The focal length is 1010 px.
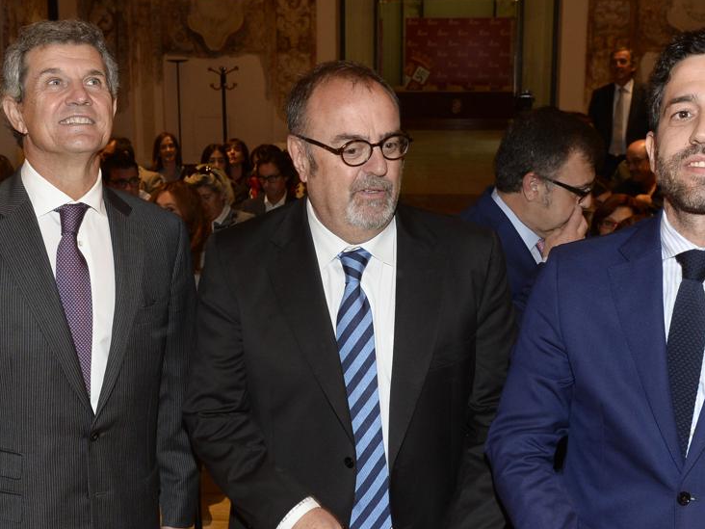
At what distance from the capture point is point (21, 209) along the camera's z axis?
7.24 ft

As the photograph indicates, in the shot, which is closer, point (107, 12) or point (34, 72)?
point (34, 72)

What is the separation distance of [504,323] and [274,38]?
12895mm

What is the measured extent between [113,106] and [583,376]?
120 centimetres

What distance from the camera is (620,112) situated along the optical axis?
32.9ft

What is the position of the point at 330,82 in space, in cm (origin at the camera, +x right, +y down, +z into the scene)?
(-5, -39, 216)

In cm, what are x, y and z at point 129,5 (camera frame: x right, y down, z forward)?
(-305, -355, 1374)

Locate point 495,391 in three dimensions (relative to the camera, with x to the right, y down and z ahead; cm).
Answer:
(32, 28, 226)

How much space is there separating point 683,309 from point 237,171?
26.7 feet

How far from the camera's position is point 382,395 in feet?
7.08

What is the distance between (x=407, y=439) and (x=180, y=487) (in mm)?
634

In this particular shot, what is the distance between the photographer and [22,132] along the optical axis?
2287 millimetres

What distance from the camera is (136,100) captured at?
46.4ft

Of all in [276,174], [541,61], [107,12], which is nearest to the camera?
[276,174]

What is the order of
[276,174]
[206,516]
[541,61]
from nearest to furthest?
[206,516]
[276,174]
[541,61]

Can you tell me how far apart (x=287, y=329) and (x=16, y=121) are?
784 mm

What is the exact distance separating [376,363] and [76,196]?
2.53 ft

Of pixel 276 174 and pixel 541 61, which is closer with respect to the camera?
pixel 276 174

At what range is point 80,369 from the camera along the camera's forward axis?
2166 millimetres

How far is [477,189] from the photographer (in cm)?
1303

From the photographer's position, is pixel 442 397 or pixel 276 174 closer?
pixel 442 397

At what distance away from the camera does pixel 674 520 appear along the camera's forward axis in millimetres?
1824

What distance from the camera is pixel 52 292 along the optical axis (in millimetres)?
2157
